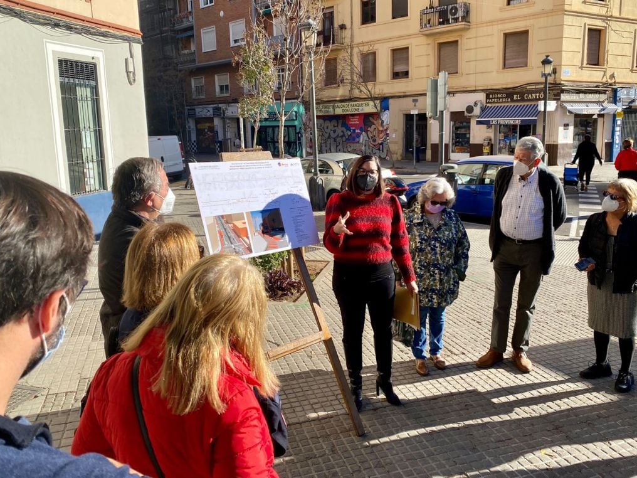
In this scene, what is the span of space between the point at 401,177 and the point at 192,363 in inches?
864

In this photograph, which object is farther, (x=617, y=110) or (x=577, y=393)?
(x=617, y=110)

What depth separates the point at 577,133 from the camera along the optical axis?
25.7m

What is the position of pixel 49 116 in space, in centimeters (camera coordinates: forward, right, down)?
(902, -448, -204)

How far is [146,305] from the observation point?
2.26 metres

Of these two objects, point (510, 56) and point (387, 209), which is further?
point (510, 56)

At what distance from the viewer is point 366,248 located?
149 inches

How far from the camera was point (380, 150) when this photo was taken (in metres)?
32.3

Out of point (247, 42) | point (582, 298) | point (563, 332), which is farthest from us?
point (247, 42)

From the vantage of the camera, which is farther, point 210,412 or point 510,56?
point 510,56

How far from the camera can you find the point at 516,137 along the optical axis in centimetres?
2587

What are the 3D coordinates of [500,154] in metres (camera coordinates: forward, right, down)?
(26.51, 8.95, -4.19)

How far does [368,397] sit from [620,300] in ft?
6.93

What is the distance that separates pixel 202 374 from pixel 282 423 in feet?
1.70

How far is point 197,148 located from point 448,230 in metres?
40.8

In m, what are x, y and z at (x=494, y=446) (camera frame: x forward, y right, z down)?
(3.50, 1.14, 1.35)

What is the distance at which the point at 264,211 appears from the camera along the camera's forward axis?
12.1ft

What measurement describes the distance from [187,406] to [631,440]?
3.21m

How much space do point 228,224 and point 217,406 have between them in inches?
77.3

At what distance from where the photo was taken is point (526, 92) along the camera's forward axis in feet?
82.8

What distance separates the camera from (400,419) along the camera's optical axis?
3.87m

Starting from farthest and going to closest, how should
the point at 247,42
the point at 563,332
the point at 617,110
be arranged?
the point at 617,110 > the point at 247,42 > the point at 563,332

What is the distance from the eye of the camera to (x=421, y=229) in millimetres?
4636
